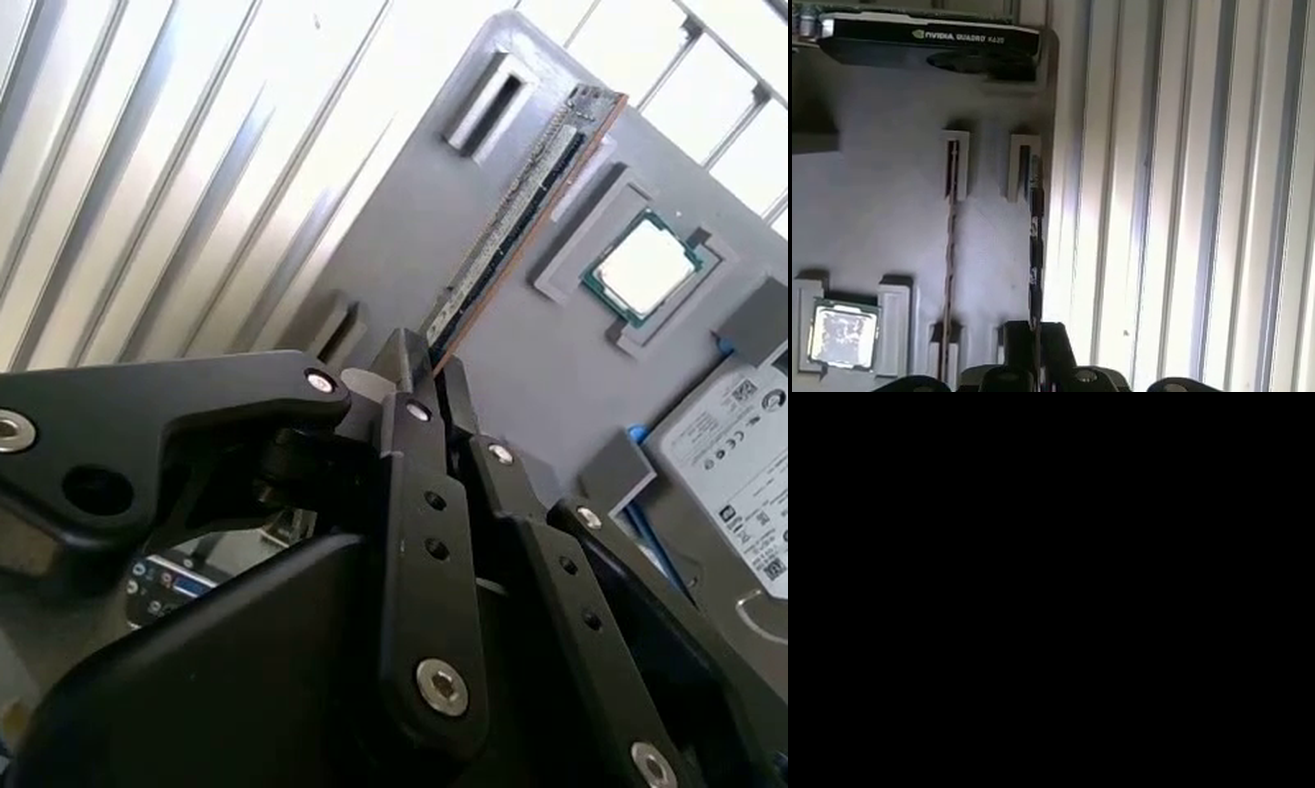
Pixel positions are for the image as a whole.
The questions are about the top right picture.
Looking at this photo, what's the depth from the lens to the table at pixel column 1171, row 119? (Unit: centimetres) 28.9 cm.
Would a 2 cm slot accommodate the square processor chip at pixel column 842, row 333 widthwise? No.
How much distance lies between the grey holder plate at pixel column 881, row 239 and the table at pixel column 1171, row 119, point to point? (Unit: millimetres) 173 mm.
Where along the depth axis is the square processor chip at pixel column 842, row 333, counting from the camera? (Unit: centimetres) 28.0 cm.
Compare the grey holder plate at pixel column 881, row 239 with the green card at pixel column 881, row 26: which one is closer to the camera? The green card.
